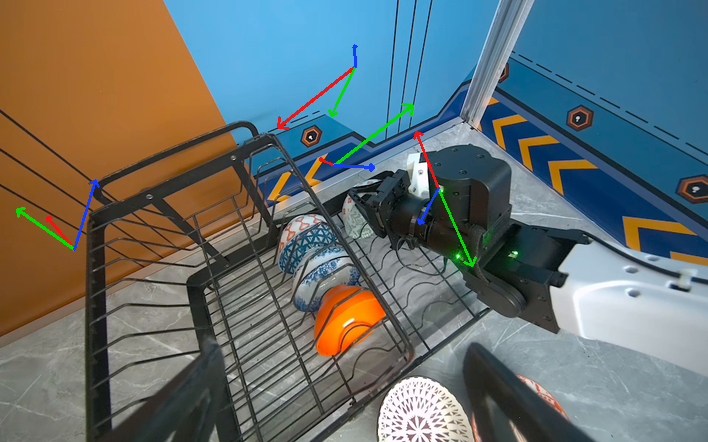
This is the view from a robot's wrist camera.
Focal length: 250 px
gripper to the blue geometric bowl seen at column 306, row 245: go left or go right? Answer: left
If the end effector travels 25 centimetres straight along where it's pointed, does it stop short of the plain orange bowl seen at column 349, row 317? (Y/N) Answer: N
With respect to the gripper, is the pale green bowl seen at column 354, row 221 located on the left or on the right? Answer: right
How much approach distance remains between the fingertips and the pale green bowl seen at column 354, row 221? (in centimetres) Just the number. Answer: 31.5
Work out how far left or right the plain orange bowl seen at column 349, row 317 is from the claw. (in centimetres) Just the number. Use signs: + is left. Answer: -0.8
